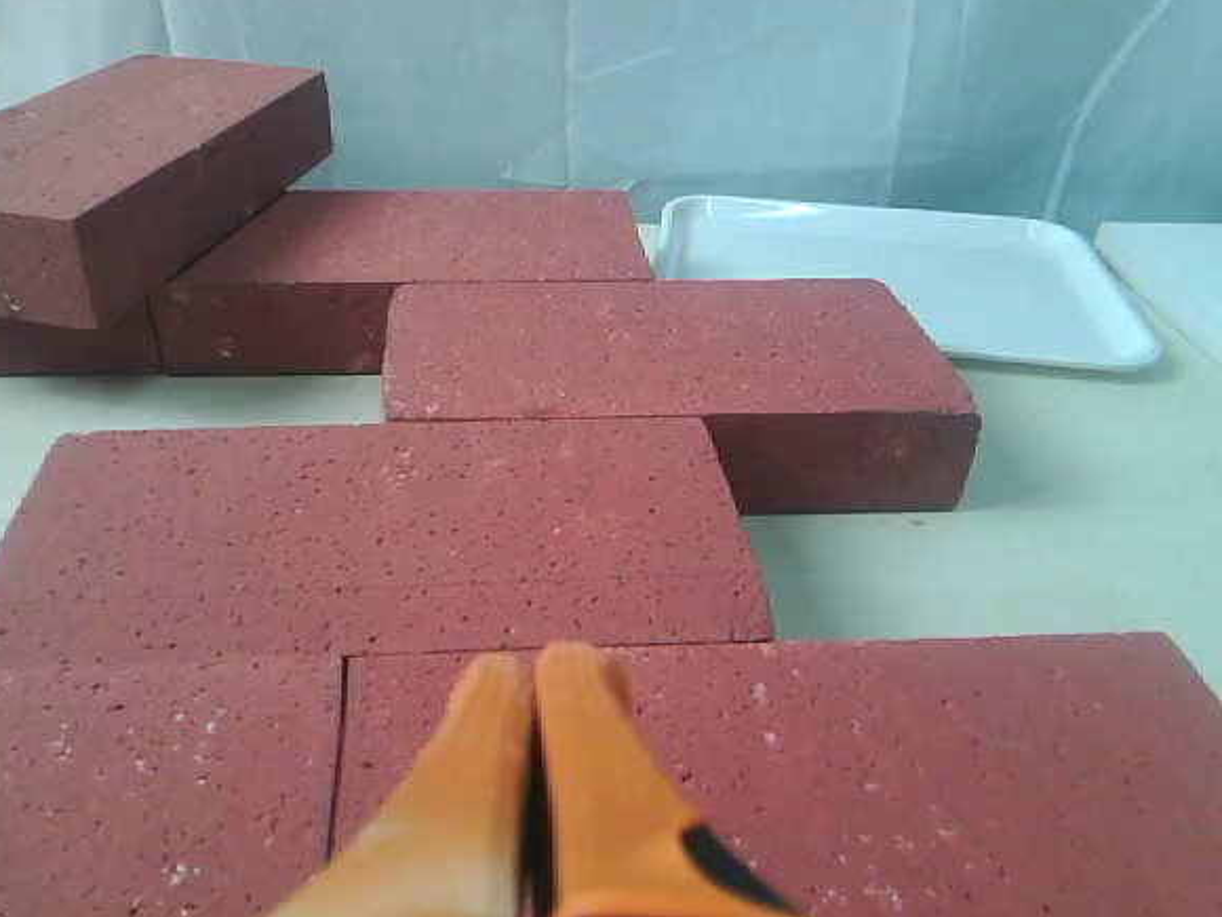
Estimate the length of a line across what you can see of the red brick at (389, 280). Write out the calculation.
Actual size ≈ 22.3 cm
Opposite edges: (171, 284), (649, 277)
Size in pixels = √((649 − 171)² + (284 − 277)²) = 478 px
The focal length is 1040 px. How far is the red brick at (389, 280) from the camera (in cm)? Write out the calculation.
Distance = focal length × actual size ÷ size in pixels = 1040 × 22.3 ÷ 478 = 48.5 cm
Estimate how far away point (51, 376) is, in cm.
50.3
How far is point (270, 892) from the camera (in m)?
0.230
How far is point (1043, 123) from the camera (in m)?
0.709
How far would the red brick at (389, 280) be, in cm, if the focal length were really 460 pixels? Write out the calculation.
Distance = focal length × actual size ÷ size in pixels = 460 × 22.3 ÷ 478 = 21.5 cm
